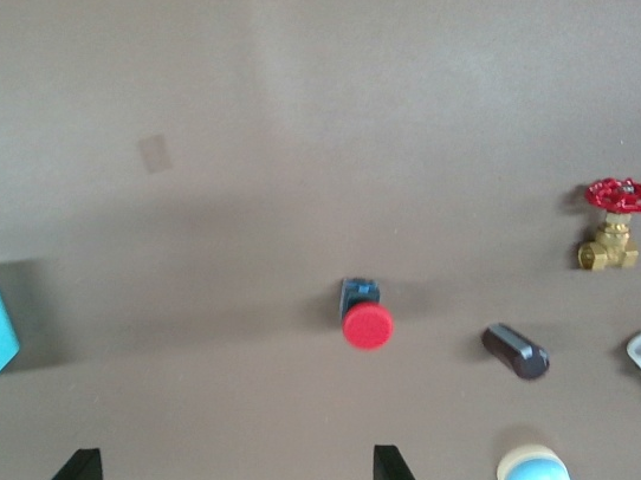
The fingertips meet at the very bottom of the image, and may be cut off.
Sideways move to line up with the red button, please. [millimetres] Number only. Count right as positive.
+84

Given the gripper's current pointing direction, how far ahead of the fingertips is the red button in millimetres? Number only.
187

